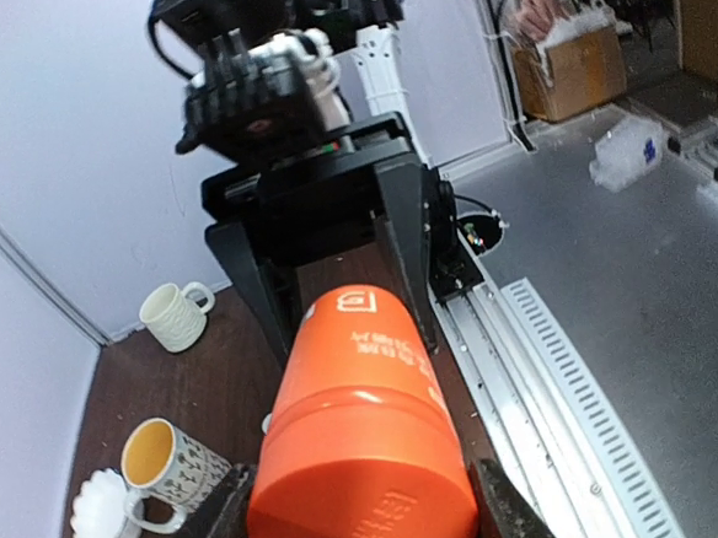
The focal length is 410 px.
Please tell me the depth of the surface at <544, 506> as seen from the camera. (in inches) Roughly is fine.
The depth is 12 inches.

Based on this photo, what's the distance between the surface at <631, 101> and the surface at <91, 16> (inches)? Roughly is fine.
They're about 40 inches apart.

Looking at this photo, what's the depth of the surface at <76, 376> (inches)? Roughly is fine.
29 inches or so.

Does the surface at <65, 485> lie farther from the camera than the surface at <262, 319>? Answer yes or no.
yes

